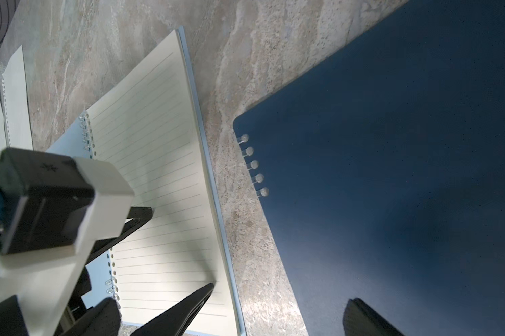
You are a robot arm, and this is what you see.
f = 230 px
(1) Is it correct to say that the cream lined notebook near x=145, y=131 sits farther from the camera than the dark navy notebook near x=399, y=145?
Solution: Yes
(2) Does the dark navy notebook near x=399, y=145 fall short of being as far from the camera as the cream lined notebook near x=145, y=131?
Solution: Yes
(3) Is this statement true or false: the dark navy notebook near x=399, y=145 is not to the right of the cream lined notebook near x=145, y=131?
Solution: False
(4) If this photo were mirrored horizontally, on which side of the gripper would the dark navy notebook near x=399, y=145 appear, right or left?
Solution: Left
